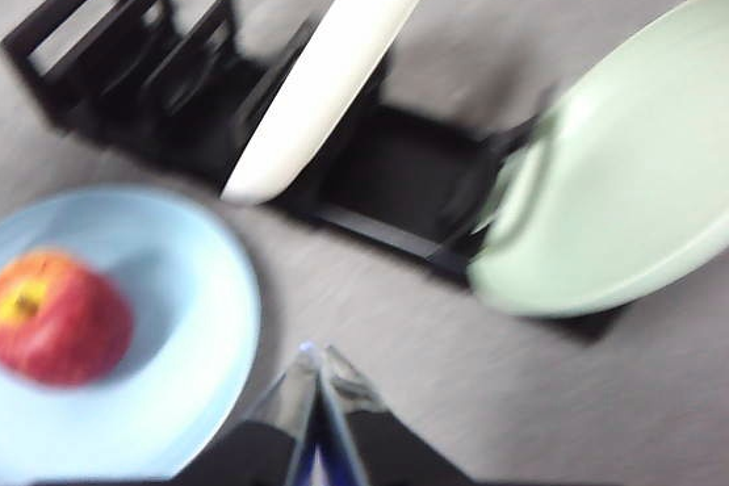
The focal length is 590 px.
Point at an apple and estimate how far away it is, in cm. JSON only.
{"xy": [53, 319], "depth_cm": 28.6}
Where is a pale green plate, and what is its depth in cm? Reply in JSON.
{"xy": [614, 208], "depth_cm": 31.0}
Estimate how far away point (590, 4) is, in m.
0.49
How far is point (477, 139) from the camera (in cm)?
39.8
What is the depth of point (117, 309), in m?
0.32
